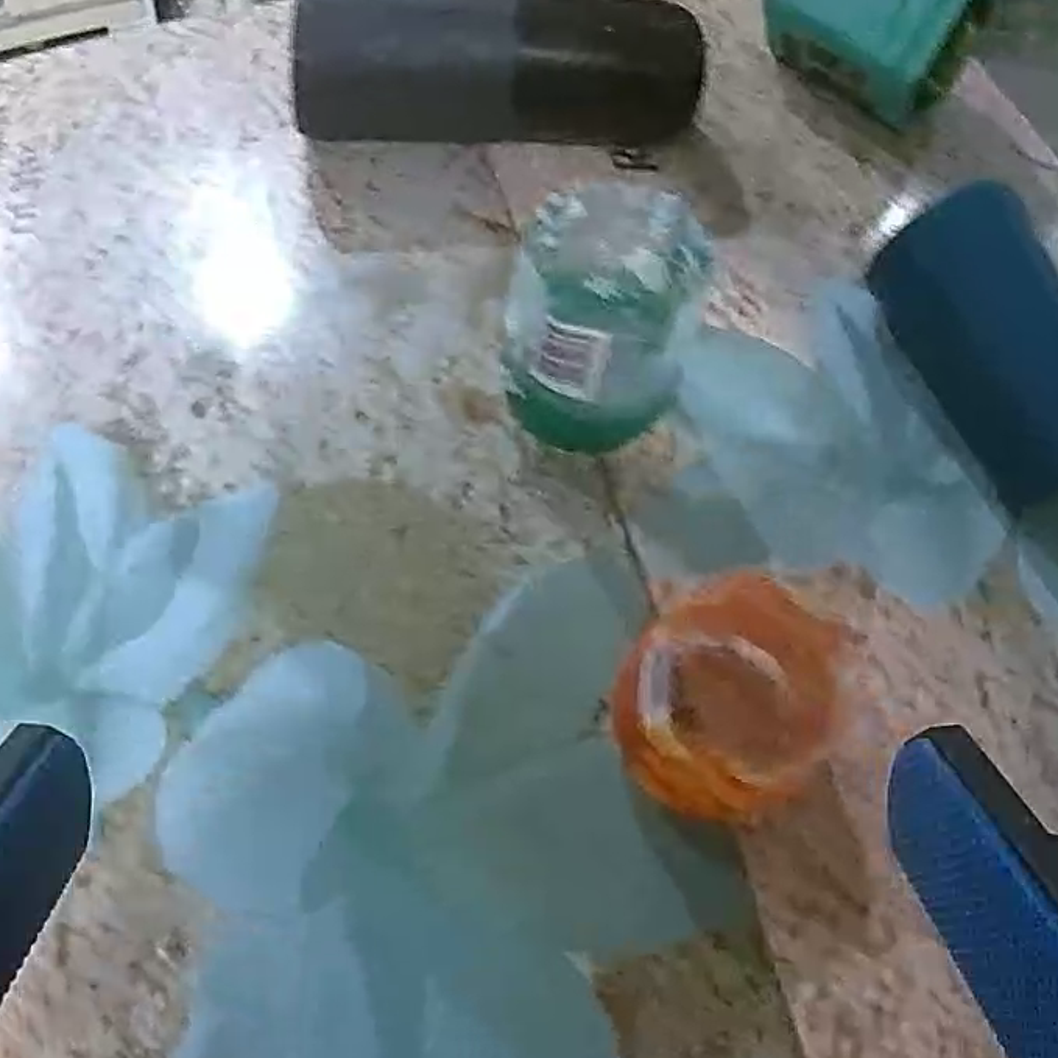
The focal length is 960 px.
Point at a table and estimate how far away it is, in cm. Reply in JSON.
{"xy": [151, 239], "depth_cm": 39.0}
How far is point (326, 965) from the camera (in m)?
0.255
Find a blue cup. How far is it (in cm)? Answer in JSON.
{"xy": [1001, 348], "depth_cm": 32.3}
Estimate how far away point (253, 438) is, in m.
0.344
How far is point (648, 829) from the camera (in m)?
0.282
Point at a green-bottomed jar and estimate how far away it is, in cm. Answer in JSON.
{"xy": [599, 317], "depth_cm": 28.5}
